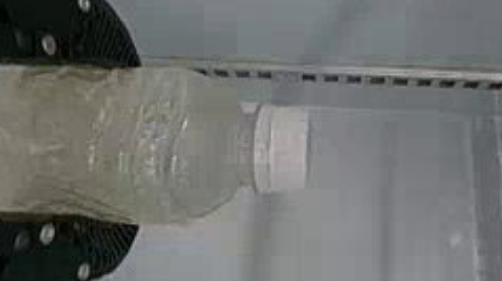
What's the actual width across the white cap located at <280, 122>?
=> 0.7 in
